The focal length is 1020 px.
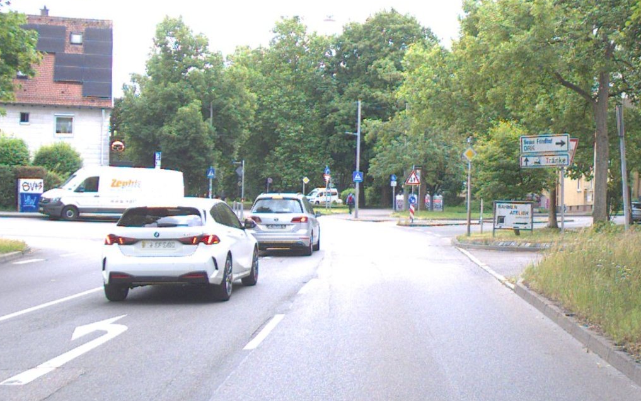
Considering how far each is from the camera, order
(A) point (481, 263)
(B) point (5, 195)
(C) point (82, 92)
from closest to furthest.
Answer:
1. (A) point (481, 263)
2. (B) point (5, 195)
3. (C) point (82, 92)

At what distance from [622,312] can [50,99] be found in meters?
58.1

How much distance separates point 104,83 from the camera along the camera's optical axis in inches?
2613

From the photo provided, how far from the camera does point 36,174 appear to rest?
53.0m

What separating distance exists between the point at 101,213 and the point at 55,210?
6.69 feet

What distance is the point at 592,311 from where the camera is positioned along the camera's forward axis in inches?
459

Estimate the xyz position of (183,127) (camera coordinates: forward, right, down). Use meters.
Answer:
(68.81, -9.05, -4.60)

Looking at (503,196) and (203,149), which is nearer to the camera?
(503,196)

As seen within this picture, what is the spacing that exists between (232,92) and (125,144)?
10257 millimetres

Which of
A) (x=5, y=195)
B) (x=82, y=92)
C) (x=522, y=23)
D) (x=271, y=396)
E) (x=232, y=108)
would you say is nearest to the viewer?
(x=271, y=396)

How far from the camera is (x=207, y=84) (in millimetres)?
71814

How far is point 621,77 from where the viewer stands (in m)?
35.6

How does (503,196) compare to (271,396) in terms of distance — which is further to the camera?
(503,196)

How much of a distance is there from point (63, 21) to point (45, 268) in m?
48.9

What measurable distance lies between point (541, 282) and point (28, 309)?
7.41 metres

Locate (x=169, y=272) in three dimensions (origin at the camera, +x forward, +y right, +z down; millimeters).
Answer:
(14305, -2058, 943)

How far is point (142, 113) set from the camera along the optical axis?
2828 inches

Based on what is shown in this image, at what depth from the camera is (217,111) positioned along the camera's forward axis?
72.7 meters

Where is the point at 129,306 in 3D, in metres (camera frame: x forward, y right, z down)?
(15.11, -2.75, 1.45)

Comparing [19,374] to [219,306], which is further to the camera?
[219,306]

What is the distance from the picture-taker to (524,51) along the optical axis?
90.2 feet

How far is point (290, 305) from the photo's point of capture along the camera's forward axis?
15.0 meters

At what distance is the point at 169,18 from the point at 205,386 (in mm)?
66826
